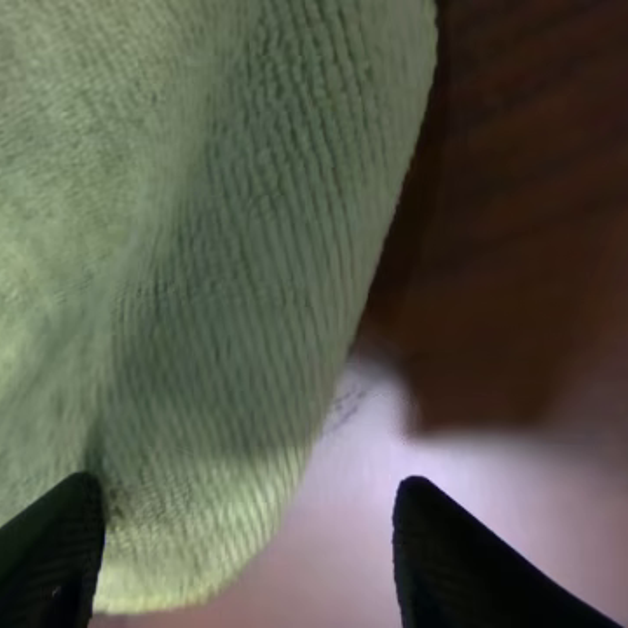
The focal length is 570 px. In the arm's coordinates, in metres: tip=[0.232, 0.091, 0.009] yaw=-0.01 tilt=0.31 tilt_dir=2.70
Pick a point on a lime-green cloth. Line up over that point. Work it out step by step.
Lime-green cloth: at (42, 197)
Spot straight below the gripper: (247, 510)
Gap right in the image ≈ -0.048 m
Gap up in the image ≈ 0.051 m
Image right, in the arm's axes = (cos(yaw), sin(yaw)) = (cos(-0.01), sin(-0.01)) = (1.000, -0.010)
Image up, in the arm's axes = (-sin(yaw), cos(yaw)) = (0.010, 1.000)
Move = gap right * image right + gap up * image up = -0.048 * (1.000, -0.010) + 0.051 * (0.010, 1.000) = (-0.047, 0.051) m
Goal = tip + move = (0.232, 0.091) + (-0.047, 0.051) = (0.185, 0.142) m
Length of the move = sqrt((-0.047)^2 + 0.051^2) = 0.069 m
Lined up before the move (within 0.02 m)? 0.069 >= 0.02, so no
